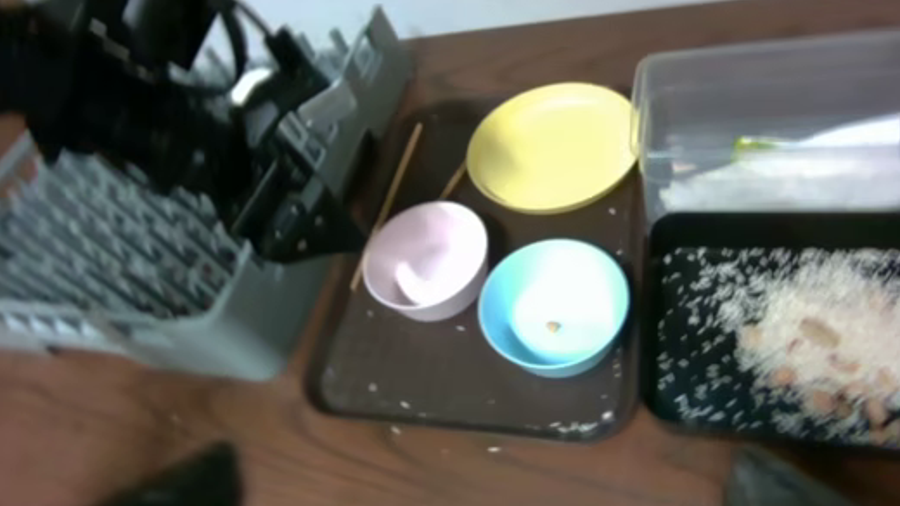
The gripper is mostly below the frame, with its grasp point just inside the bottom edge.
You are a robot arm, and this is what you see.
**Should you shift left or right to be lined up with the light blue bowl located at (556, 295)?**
right

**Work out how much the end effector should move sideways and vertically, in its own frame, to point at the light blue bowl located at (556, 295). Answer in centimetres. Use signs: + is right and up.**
[6.8, -14.1]

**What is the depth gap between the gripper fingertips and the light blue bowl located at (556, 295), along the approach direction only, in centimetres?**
37.3

